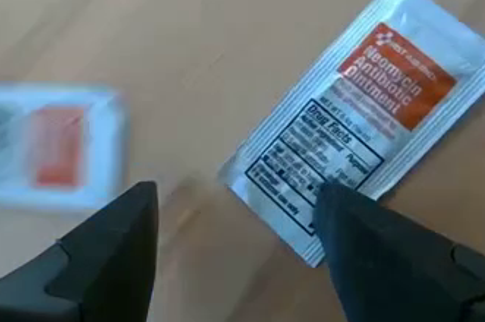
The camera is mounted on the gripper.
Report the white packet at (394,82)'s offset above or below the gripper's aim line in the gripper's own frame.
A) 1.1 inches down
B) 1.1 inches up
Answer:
B
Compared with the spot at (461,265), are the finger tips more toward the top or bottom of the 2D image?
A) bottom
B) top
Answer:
B
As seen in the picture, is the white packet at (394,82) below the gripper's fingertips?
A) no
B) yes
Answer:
A
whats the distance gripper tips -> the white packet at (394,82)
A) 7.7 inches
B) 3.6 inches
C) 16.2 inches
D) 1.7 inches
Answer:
D
